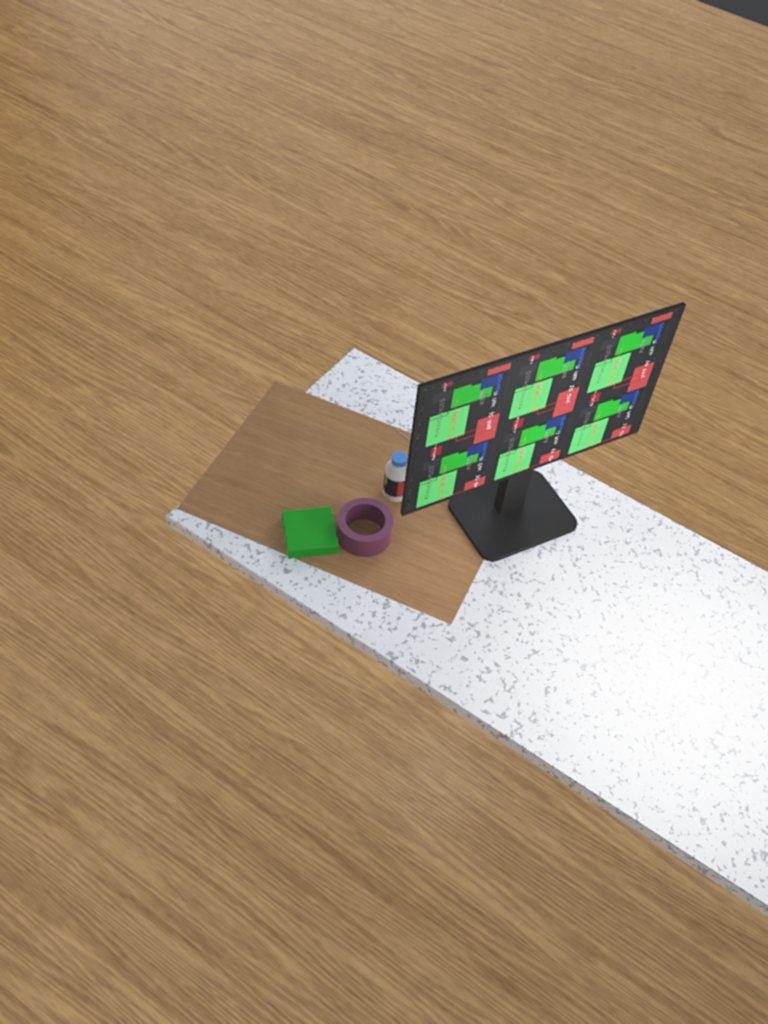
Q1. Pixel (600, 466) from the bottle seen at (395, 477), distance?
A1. 1.57 metres

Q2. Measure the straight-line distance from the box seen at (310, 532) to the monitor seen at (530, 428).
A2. 0.46 metres

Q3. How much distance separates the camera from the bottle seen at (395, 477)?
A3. 2.04 metres

